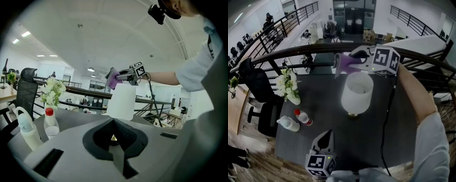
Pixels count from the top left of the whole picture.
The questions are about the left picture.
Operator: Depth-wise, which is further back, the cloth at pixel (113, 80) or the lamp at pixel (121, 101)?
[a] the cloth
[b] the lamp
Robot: a
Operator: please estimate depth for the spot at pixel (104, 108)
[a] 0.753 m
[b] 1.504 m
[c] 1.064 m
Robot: a
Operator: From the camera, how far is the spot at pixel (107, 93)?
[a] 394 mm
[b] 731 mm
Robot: b
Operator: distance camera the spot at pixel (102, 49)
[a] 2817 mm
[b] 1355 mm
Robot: a
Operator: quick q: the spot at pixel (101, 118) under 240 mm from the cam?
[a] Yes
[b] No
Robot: b
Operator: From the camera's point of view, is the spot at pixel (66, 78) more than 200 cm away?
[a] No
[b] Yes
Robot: b
